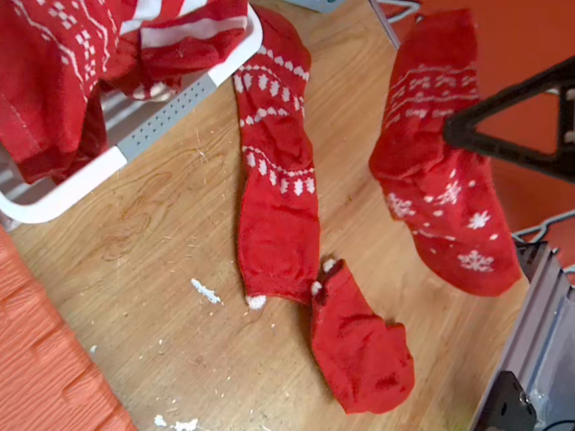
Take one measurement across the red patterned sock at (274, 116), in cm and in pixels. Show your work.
True size ≈ 25.0 cm
Edge pixels: (272, 12), (280, 296)
Size in pixels = sqrt((280 - 272)^2 + (296 - 12)^2) = 284 px
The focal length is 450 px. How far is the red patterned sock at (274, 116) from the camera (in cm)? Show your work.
Depth = focal length * true size / size in pixels = 450 * 25.0 / 284 = 39.6 cm
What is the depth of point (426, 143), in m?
0.299
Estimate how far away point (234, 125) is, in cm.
38.9
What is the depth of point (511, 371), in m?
0.531
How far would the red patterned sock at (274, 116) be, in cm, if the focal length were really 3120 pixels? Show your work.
Depth = focal length * true size / size in pixels = 3120 * 25.0 / 284 = 274.6 cm
